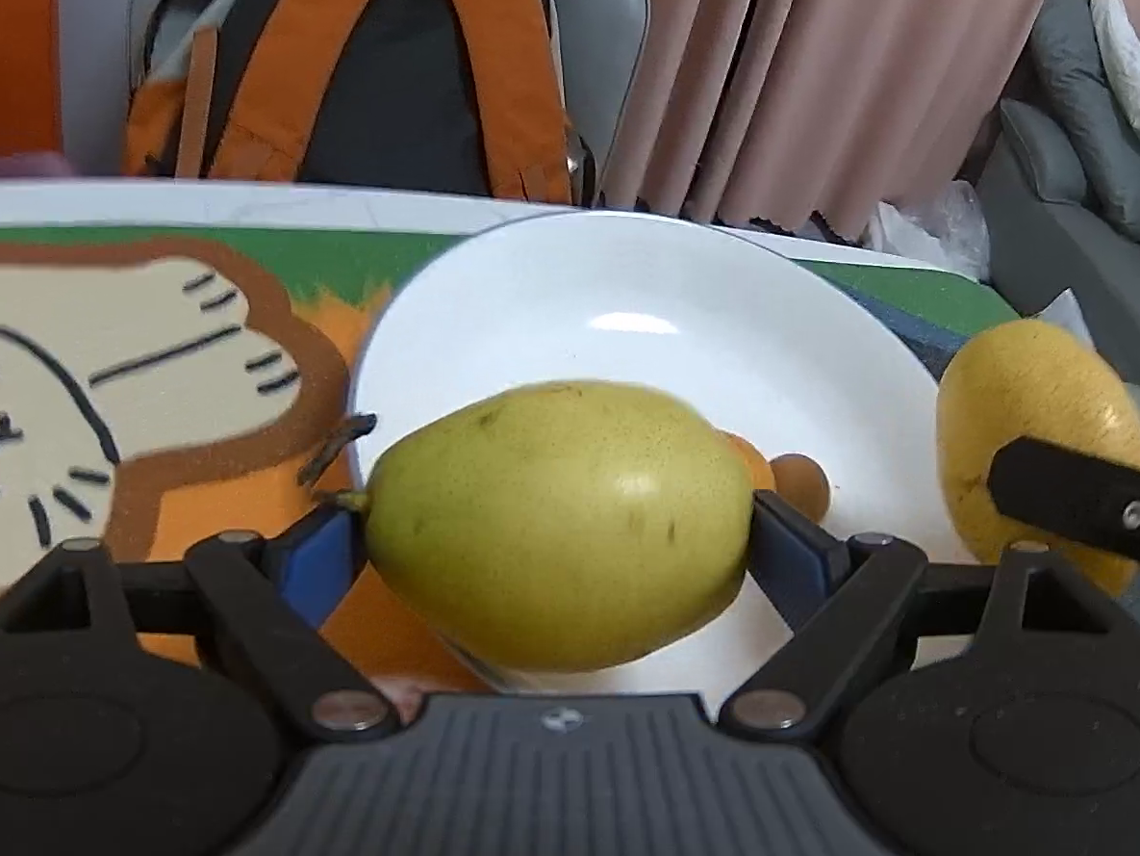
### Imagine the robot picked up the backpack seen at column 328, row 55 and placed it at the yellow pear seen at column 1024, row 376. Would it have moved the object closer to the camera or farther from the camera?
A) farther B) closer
B

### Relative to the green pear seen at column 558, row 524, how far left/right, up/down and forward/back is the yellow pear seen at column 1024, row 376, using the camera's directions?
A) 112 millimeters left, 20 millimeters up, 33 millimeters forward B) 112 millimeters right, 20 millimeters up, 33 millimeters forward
B

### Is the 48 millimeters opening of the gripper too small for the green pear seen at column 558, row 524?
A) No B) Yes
B

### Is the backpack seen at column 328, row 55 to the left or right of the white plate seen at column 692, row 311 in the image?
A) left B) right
A

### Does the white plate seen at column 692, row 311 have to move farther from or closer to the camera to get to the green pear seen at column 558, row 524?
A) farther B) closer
B

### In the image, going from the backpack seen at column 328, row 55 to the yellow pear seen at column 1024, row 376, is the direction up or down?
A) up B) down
B

